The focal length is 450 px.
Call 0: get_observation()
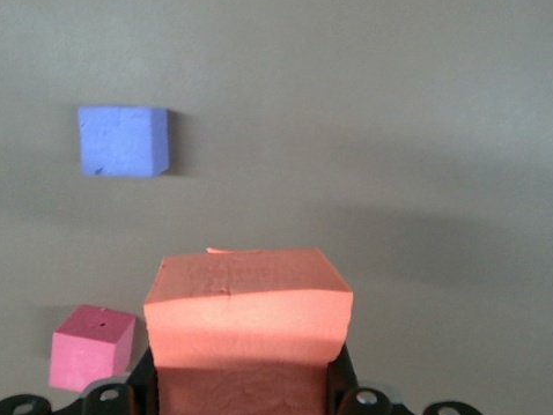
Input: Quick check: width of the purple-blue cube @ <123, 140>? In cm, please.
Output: Maybe 8.1 centimeters.
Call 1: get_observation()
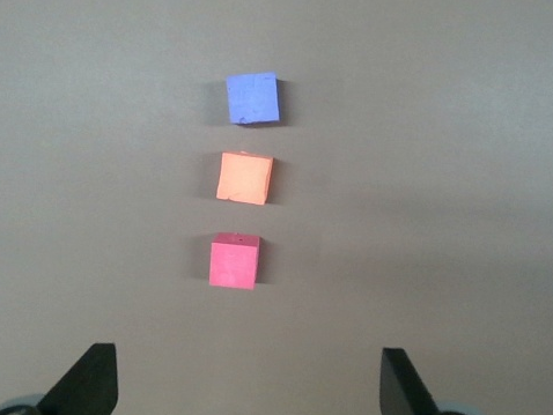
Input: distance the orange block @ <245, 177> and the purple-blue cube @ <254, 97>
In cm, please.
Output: It comes to 10.0 centimeters.
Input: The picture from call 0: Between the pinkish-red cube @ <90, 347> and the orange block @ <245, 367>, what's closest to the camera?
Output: The orange block is closest.
